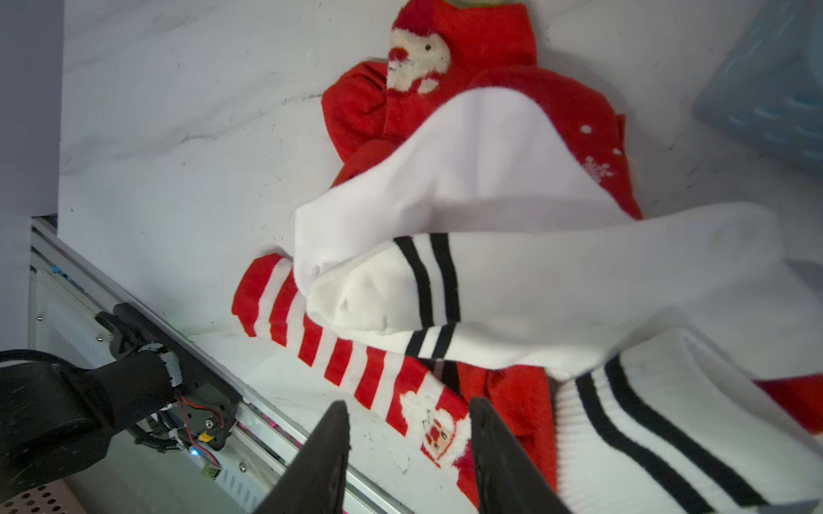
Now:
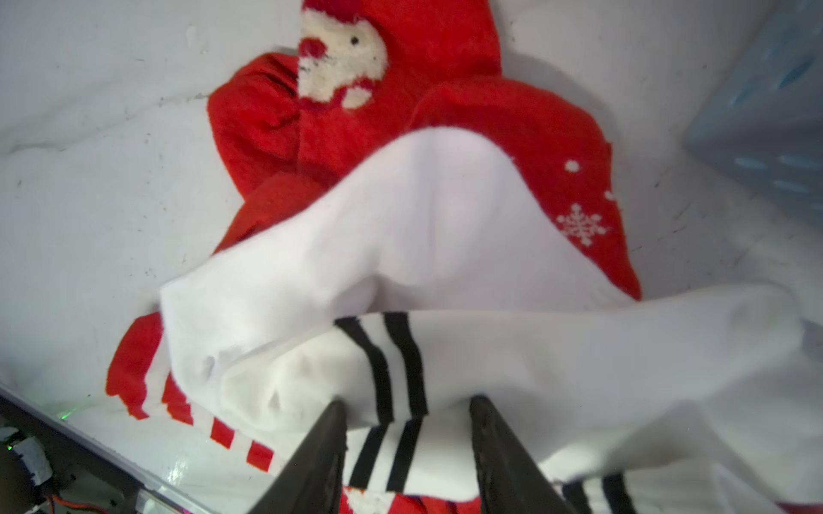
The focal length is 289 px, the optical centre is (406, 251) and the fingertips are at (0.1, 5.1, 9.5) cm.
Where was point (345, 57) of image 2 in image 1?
[420, 59]
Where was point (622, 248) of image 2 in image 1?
[628, 188]
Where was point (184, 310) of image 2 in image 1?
[308, 227]
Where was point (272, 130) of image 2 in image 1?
[365, 115]
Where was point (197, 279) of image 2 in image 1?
[318, 204]
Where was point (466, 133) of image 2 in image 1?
[506, 90]
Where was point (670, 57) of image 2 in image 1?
[680, 43]
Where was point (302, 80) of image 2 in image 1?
[390, 77]
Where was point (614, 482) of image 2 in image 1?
[612, 361]
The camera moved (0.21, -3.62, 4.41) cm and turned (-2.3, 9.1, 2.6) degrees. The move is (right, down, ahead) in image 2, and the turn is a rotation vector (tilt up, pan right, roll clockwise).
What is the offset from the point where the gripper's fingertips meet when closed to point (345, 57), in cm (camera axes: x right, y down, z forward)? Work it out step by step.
Same point in image 1: (420, 59)
Lens distortion: small, but non-square pixels can throw off triangulation
Depth ≈ 11.6 cm
Right of the camera ≈ -2.5 cm
Down from the camera ≈ -7.2 cm
Offset = (right, down, depth) − fingertips = (-2.5, -7.2, 11.6) − (0.1, 5.1, 9.5) = (-2.6, -12.3, 2.1) cm
Between the fingers? no
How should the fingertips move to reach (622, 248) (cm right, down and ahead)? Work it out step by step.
Same point in image 1: (628, 188)
Lens distortion: small
Without the rotation = (628, 188) rotated by (2.3, -9.1, -2.6) degrees = (561, 174)
Parallax in y = 174 − 248 = -74 px
Pixels from centre = 174 − 251 = -77 px
Depth = (focal length × move down − pixels from centre × move ahead) / parallax = (289 × (-3.62) − (-77) × 4.41) / (-74) = (-1046.18 − (-339.57)) / (-74) = -706.61 / (-74) = 9.5 cm
Right of the camera = (x − centre x) × depth / focal length = (622 − 406) × 9.5 / 289 = 7.1 cm
Down from the camera = (y − centre y) × depth / focal length = (248 − 251) × 9.5 / 289 = -0.1 cm
Offset = (right, down, depth) − fingertips = (7.1, -0.1, 9.5) − (0.1, 5.1, 9.5) = (7.0, -5.2, 0.0) cm
Between the fingers? no
